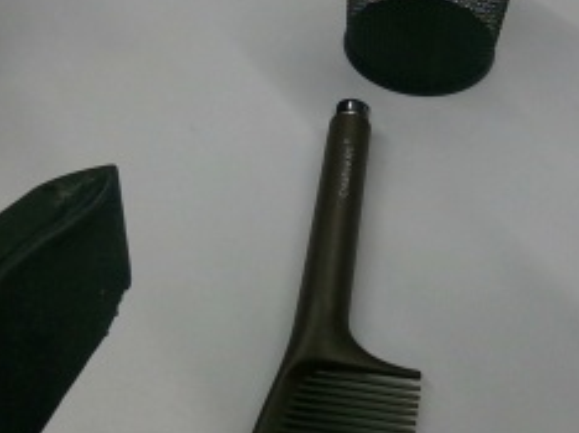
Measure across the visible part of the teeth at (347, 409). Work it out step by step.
Real size ≈ 4.0 cm
Edges: (288, 409), (416, 409)
Apparent size = 416 - 288 = 128 px
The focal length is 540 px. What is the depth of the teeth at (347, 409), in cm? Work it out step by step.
Distance from the camera = focal length × real size / apparent size = 540 × 4.0 / 128 = 16.9 cm
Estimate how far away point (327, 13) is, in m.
0.321
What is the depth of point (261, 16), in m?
0.320
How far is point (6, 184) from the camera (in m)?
0.236
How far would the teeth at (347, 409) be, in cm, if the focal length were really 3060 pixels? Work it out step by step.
Distance from the camera = focal length × real size / apparent size = 3060 × 4.0 / 128 = 95.6 cm
